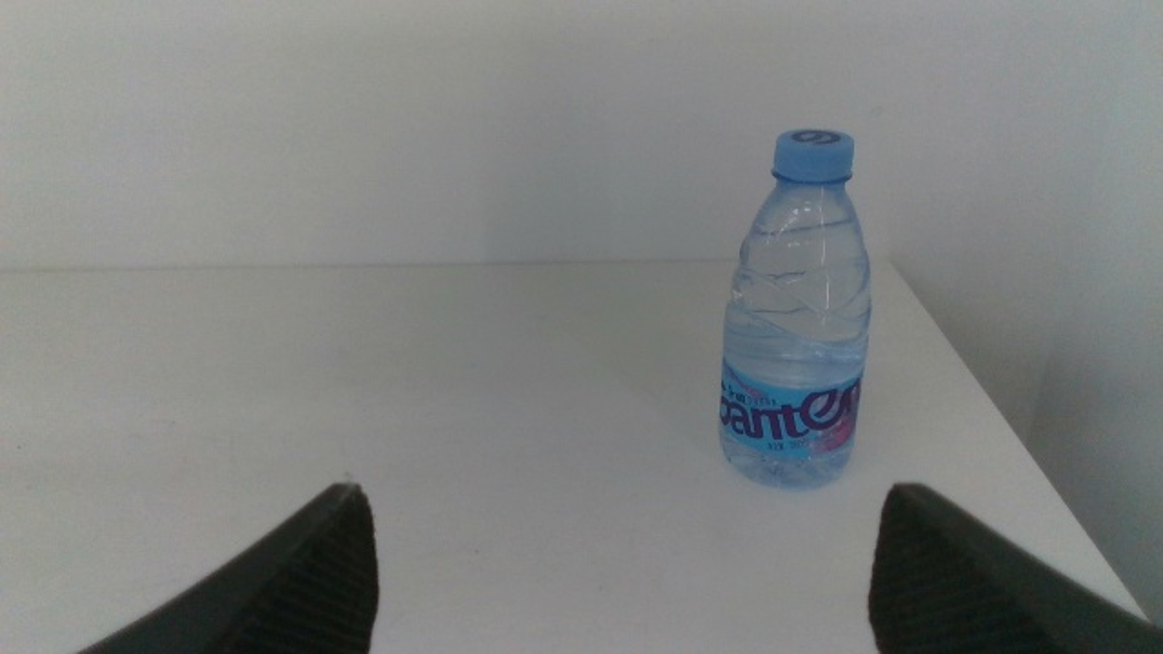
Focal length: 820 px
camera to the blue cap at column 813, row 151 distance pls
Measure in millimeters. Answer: about 337 millimeters
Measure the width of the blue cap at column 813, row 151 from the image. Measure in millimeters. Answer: about 31 millimeters
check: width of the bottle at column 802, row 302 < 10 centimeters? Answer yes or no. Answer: yes
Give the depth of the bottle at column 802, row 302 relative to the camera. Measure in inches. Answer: about 14.2 inches
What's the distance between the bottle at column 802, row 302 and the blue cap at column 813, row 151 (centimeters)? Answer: about 6.6 centimeters
